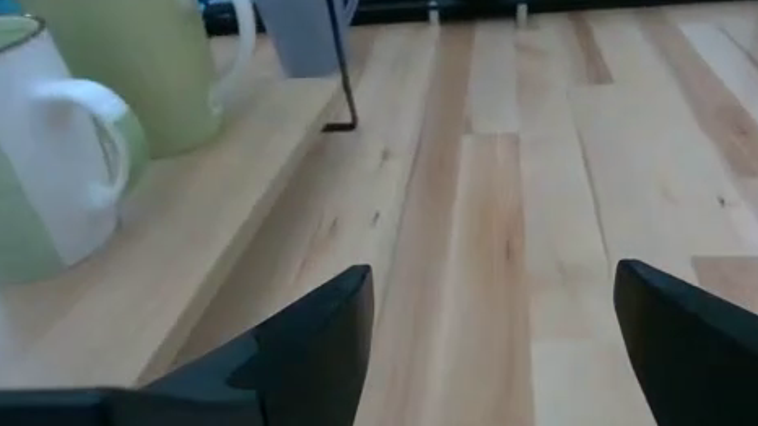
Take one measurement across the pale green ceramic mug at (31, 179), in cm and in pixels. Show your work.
True size ≈ 12.1 cm
Edges: (31, 18), (31, 280)
Apparent size = 280 − 18 = 262 px
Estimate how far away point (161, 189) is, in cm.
30.6
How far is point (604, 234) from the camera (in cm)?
30.9
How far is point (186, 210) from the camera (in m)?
0.286
